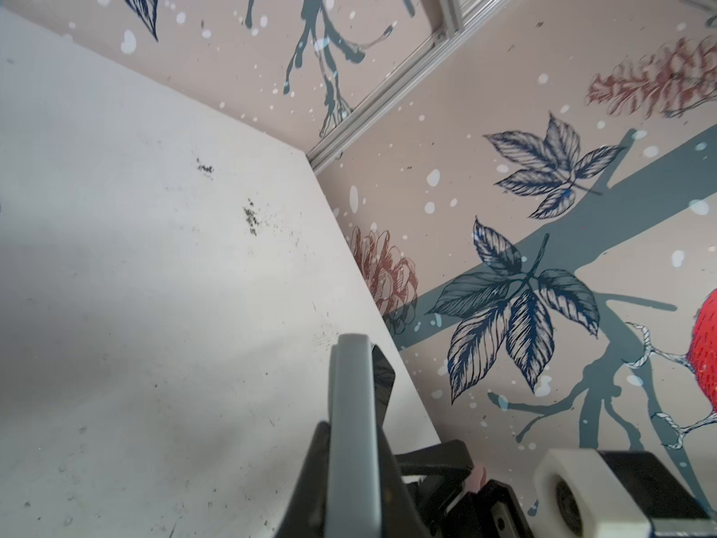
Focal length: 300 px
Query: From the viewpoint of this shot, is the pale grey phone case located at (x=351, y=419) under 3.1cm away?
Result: No
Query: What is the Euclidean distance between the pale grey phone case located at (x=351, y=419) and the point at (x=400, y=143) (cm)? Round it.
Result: 71cm
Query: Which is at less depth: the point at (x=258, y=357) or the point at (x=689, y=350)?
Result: The point at (x=258, y=357)
